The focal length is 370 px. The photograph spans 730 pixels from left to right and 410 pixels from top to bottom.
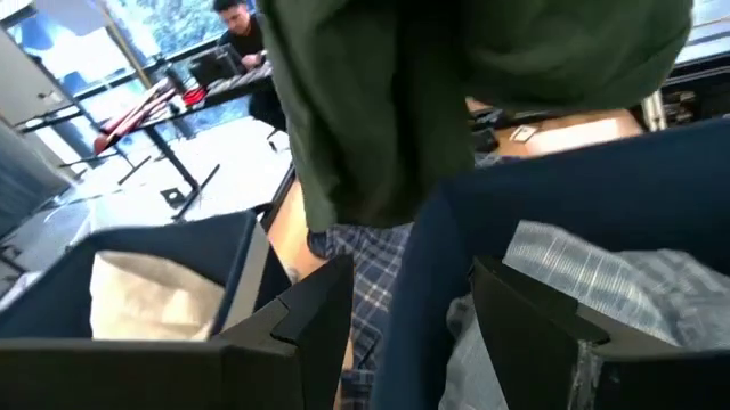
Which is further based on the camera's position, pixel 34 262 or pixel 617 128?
pixel 34 262

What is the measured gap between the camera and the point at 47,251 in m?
3.04

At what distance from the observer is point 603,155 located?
9.93 inches

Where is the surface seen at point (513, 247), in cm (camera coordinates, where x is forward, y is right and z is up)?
(20.2, 8.0, -2.2)

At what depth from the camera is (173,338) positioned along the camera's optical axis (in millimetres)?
357

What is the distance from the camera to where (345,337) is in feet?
0.31

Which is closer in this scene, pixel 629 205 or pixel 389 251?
pixel 629 205

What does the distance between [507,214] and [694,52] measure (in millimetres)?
746

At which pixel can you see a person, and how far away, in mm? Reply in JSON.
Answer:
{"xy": [234, 23], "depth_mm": 2743}

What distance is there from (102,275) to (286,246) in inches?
14.61

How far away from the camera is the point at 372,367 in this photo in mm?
441

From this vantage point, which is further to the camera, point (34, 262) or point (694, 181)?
point (34, 262)

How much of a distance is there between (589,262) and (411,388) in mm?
118

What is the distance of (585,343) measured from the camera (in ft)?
0.18

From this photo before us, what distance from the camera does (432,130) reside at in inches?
10.66

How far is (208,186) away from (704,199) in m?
3.59

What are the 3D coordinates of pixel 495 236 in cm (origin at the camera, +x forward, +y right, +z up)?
(30.0, 10.4, -2.3)

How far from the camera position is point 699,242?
27.2 cm
